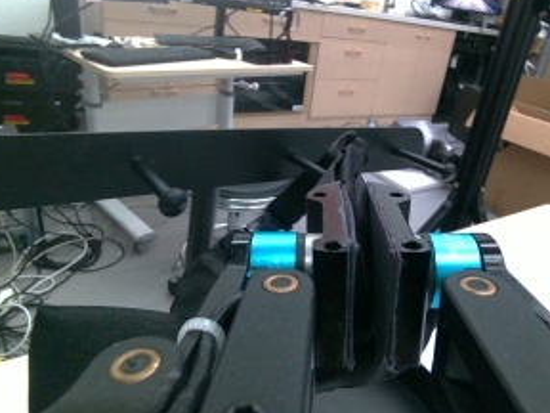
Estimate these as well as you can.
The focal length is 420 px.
Is the surface at (100, 23) located more distant from the camera compared to the surface at (392, 314)? (yes/no)
yes
Would you say the surface at (291, 293) lies more than 3 cm from where the camera is? (yes/no)
yes
What's the distance to the surface at (373, 14) from the camera position? In cm, please. Leave out the unit.
282.8
please estimate depth for the surface at (277, 86)
In cm, please. Leave out the unit.
276.3
Report the depth value at the surface at (444, 368). In cm, please. Leave out the unit.
7.1
From where this photo was taken, how far away is the surface at (493, 335)? In cm, please. Leave out the unit.
5.6
Distance, the surface at (277, 86) to the surface at (291, 293)? In cm, please. Leave out the unit.
281.3
Kindly provide the distance between the surface at (373, 14) and the surface at (392, 314). In cm, please. Leave out the unit.
314.1
